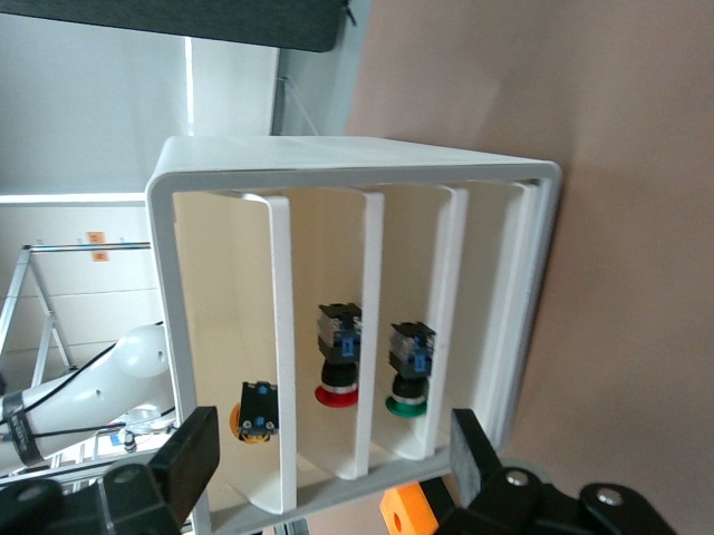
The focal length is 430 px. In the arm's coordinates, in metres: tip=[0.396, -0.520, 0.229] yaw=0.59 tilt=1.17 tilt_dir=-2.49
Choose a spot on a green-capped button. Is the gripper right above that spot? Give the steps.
Green-capped button: pixel (409, 373)
Spot straight below the gripper: (706, 349)
Offset right in the image ≈ -0.158 m
Offset up in the image ≈ -0.052 m
Image right, in the arm's axes = (cos(yaw), sin(yaw)) = (cos(0.59), sin(0.59)) = (0.831, 0.556)
Image up, in the arm's axes = (-sin(yaw), cos(yaw)) = (-0.556, 0.831)
Move = offset right × image right + offset up × image up = -0.158 × (0.831, 0.556) + (-0.052) × (-0.556, 0.831) = (-0.102, -0.131) m
New position = tip + move = (0.396, -0.520) + (-0.102, -0.131) = (0.294, -0.651) m
Distance to move = √((-0.102)² + (-0.131)²) = 0.166 m
Lined up (within 0.02 m)? 0.166 ≥ 0.02, so no
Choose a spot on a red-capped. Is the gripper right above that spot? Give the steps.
Red-capped: pixel (337, 357)
Spot straight below the gripper: (706, 349)
Offset right in the image ≈ -0.153 m
Offset up in the image ≈ -0.026 m
Image right, in the arm's axes = (cos(yaw), sin(yaw)) = (cos(0.59), sin(0.59)) = (0.831, 0.556)
Image up, in the arm's axes = (-sin(yaw), cos(yaw)) = (-0.556, 0.831)
Move = offset right × image right + offset up × image up = -0.153 × (0.831, 0.556) + (-0.026) × (-0.556, 0.831) = (-0.113, -0.107) m
New position = tip + move = (0.396, -0.520) + (-0.113, -0.107) = (0.283, -0.627) m
Distance to move = √((-0.113)² + (-0.107)²) = 0.156 m
Lined up (within 0.02 m)? 0.156 ≥ 0.02, so no
